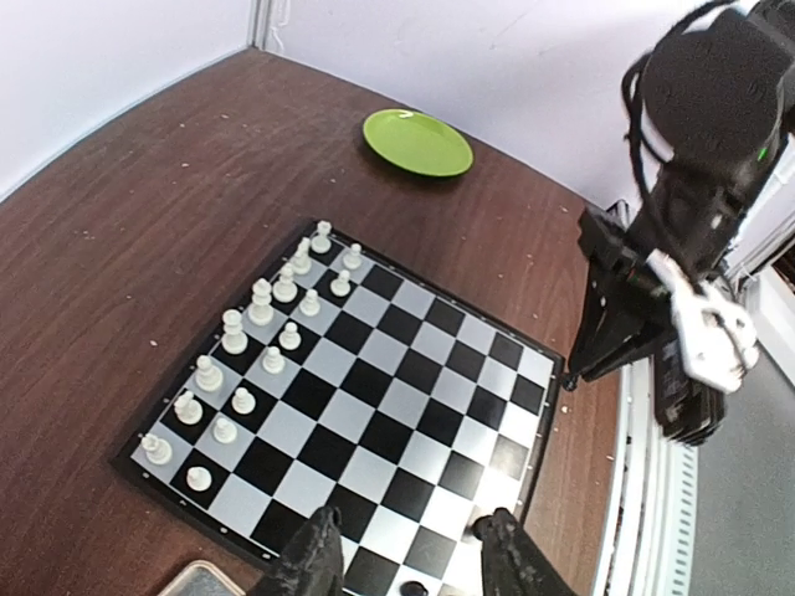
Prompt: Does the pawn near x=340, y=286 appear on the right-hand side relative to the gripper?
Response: nope

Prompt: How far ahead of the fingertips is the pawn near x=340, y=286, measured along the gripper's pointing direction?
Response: about 10.3 in

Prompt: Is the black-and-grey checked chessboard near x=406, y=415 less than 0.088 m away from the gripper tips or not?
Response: nope

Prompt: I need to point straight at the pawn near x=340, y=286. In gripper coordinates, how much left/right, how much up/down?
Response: left by 2.4 in and down by 1.5 in

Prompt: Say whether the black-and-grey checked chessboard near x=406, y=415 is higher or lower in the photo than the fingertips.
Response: higher

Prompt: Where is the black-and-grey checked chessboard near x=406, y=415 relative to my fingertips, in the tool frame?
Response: left by 0.2 in, down by 4.4 in and forward by 7.3 in

